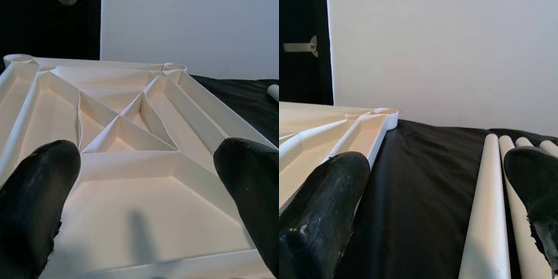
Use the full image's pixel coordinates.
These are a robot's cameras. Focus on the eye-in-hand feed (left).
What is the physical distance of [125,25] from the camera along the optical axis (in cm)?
61.4

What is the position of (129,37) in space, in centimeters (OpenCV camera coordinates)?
(-2.7, -27.5, 63.1)

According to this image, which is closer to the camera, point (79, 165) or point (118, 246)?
point (79, 165)

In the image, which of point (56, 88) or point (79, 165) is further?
point (56, 88)

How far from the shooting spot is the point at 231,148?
0.305ft

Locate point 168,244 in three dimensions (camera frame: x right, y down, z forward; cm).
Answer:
(2.4, 8.8, 19.7)

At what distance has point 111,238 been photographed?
19.6 cm

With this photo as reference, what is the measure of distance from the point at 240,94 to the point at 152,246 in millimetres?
458

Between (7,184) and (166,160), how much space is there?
0.643 ft

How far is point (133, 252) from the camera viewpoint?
188 mm

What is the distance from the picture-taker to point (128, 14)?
0.603m

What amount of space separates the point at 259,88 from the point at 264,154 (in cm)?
59.5

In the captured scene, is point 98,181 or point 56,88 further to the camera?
point 56,88

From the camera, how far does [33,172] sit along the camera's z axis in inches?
2.64

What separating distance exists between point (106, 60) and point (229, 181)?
24.33 inches

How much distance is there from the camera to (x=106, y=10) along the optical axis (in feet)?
1.932

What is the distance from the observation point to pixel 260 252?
0.076 meters
